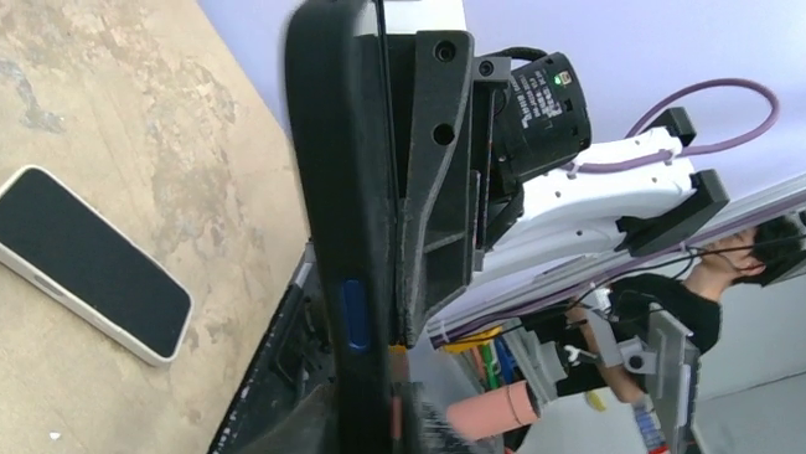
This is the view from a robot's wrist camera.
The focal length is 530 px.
Input: After turning the printed photo 180 degrees, which side of the phone is the blue side button at (355, 297) on, right or left?
Output: left
Input: If the blue side button at (355, 297) were knocked directly away from the phone, would it slide toward the left or right edge of the picture?
Output: right
Input: Suppose the lens is sharp at the distance of the phone. Is the blue side button at (355, 297) blurry from being behind the focus or in front of the focus?
Output: in front of the focus
